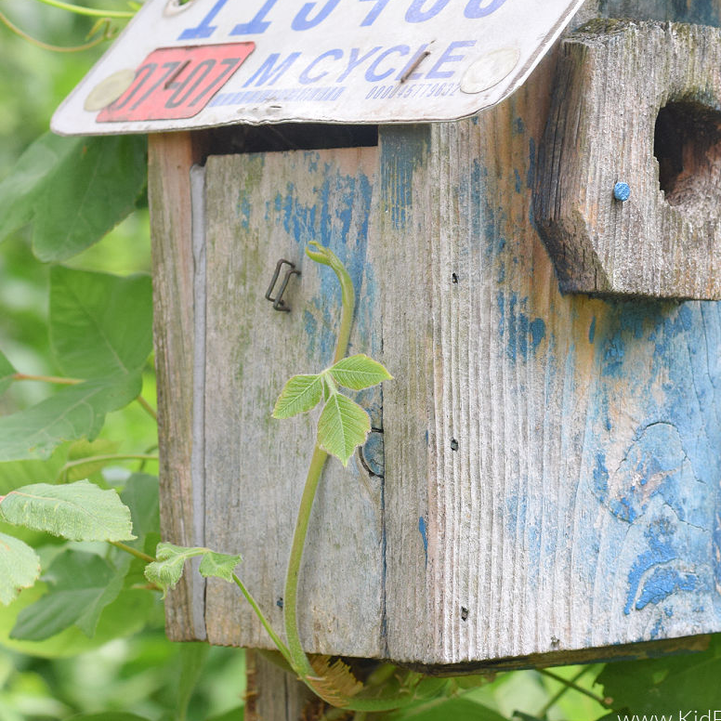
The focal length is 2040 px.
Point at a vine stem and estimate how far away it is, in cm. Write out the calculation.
Position in the image: (310, 485)
Edge pixels: (297, 675), (341, 264)
Size in pixels = sqrt((341 - 297)**2 + (675 - 264)**2) = 413 px
True size ~ 11.0 cm
Distance from the camera = focal length * true size / size in pixels = 2040 * 11.0 / 413 = 54.3 cm
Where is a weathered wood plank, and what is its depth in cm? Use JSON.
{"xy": [594, 393], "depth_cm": 56.2}
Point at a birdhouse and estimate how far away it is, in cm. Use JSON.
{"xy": [502, 241], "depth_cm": 54.2}
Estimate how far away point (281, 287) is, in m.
0.566
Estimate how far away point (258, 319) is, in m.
0.577
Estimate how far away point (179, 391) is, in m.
0.600
